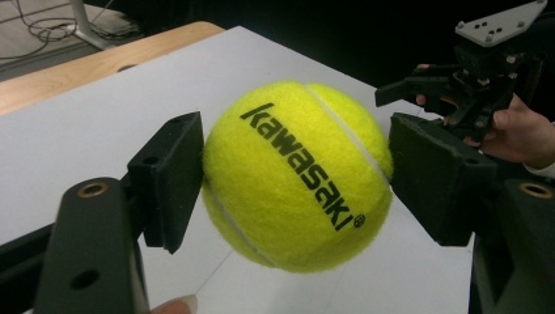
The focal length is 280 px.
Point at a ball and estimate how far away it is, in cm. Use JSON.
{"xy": [297, 164], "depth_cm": 8.7}
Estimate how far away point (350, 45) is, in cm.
111.6
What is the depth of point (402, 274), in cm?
26.4
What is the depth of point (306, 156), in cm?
8.7
